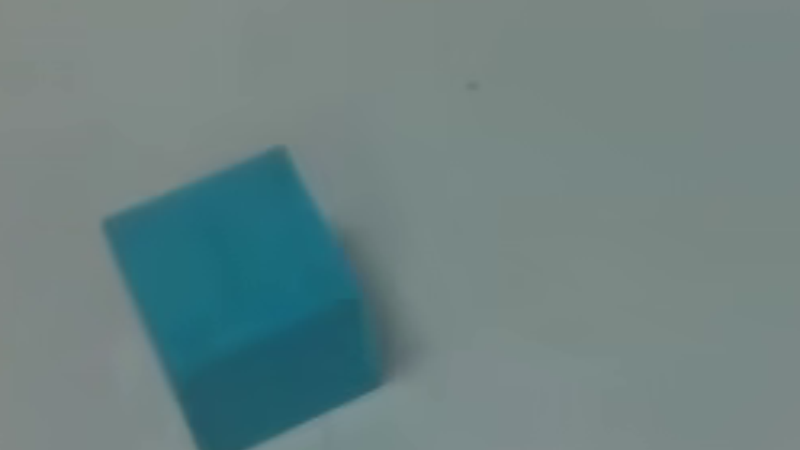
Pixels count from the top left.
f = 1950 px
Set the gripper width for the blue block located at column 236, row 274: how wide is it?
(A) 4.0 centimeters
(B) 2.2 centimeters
(A)

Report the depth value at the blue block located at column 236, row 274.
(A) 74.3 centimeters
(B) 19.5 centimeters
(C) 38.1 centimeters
(C)

